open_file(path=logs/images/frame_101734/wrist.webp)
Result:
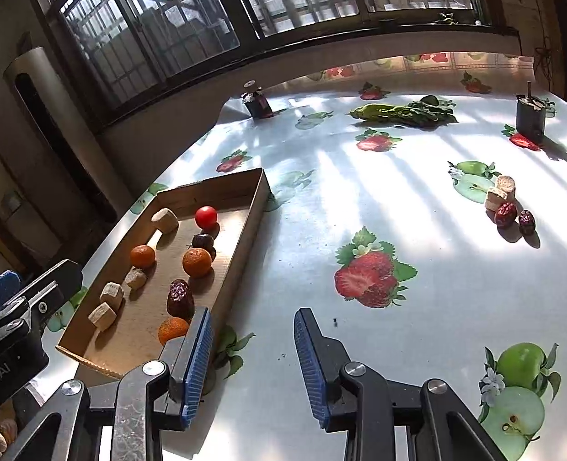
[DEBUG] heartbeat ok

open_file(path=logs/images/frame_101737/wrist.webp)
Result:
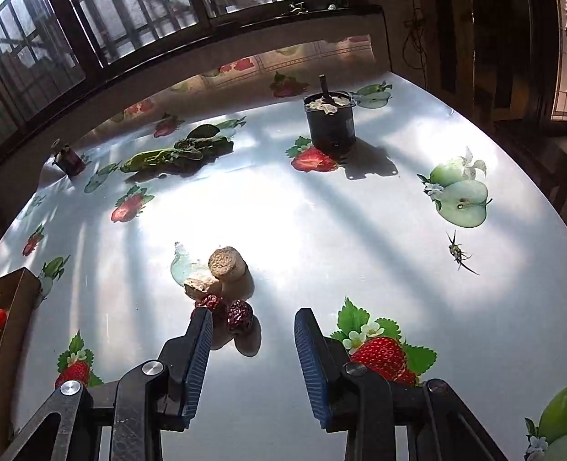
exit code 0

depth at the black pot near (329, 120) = 302 mm
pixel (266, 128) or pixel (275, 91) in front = Pixel (266, 128)
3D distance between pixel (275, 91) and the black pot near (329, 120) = 263 mm
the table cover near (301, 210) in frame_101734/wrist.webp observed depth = 336 mm
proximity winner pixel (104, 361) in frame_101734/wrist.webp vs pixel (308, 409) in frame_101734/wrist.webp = Pixel (308, 409) in frame_101734/wrist.webp
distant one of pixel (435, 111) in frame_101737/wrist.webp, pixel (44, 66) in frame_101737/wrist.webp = Pixel (44, 66) in frame_101737/wrist.webp
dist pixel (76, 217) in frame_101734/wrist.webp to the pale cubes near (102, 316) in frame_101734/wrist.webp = 1861 mm
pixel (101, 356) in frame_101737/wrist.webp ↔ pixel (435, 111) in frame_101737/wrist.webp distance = 466 mm
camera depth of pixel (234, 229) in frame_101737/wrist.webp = 273 mm
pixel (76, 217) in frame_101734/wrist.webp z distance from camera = 1612 mm
